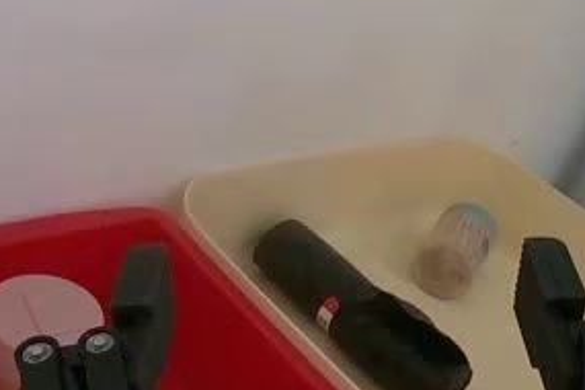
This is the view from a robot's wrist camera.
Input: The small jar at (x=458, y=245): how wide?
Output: In reality, the small jar at (x=458, y=245) is 4.9 centimeters wide.
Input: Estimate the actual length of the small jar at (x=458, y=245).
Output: The physical length of the small jar at (x=458, y=245) comes to roughly 9.0 centimeters.
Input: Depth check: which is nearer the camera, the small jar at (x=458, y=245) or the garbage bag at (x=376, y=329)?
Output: In this photo, of the small jar at (x=458, y=245) and the garbage bag at (x=376, y=329), the one closer to the camera is the garbage bag.
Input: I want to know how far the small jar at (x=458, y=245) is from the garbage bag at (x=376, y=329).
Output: The small jar at (x=458, y=245) and the garbage bag at (x=376, y=329) are 14.6 centimeters apart.
